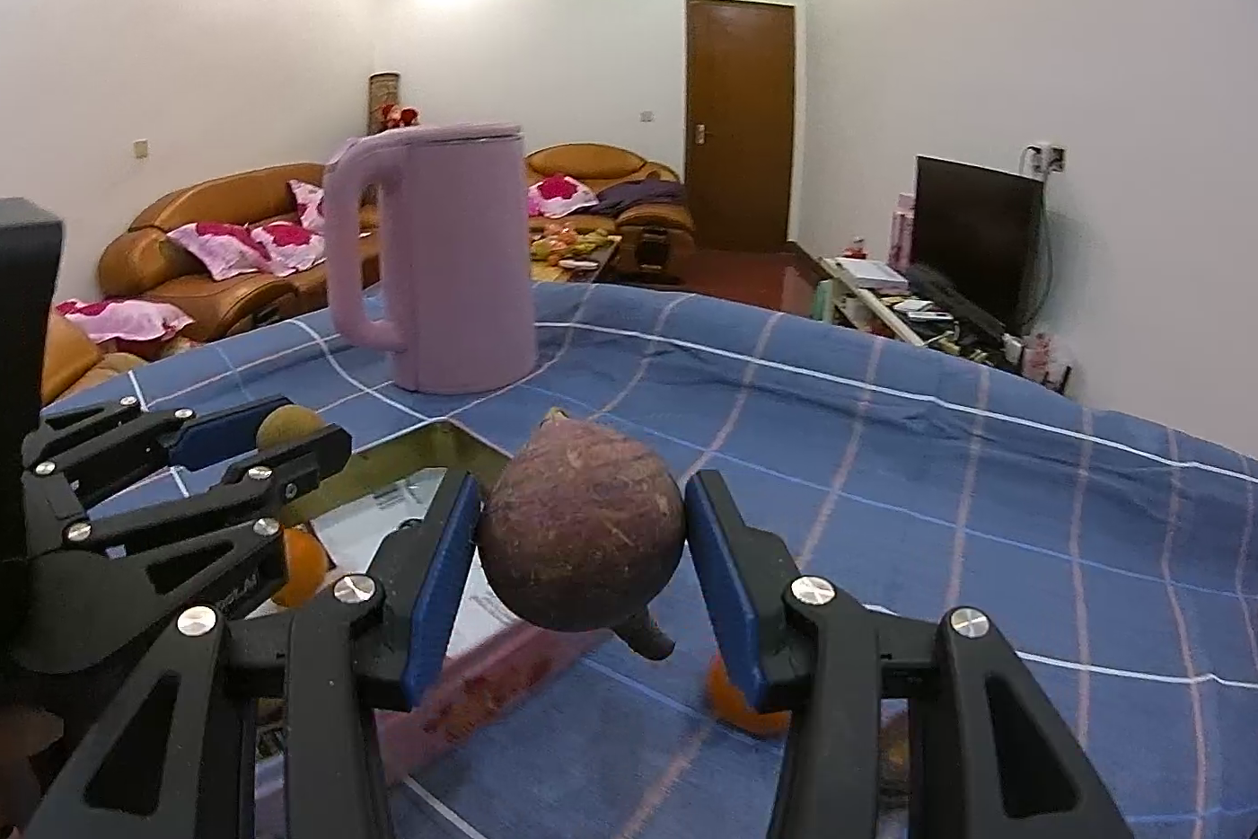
Is the purple fruit @ [581, 530] narrow enough to fit between gripper fingers that open to 0.9 inches?
no
If someone dragged the tray @ [428, 440] to the purple fruit @ [581, 530], would that drag bring the object closer to the camera or farther from it?
closer
Move the tray @ [428, 440], not the camera: which way, horizontally, gets it centred in the image?
right
